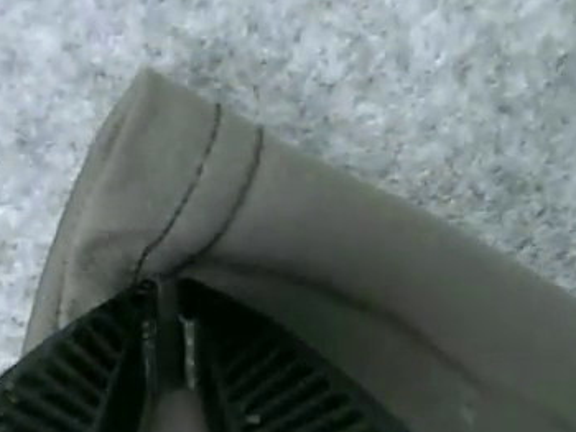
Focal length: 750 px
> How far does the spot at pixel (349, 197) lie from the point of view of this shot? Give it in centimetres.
Approximately 11.2cm.
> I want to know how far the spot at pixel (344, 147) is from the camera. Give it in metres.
Approximately 0.113m.
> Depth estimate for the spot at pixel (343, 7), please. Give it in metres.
Approximately 0.106m.
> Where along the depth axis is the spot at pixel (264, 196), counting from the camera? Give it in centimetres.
Approximately 11.0cm.
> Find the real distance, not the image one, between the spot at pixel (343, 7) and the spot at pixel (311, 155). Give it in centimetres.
Approximately 2.2cm.
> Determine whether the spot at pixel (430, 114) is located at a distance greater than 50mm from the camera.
Yes.
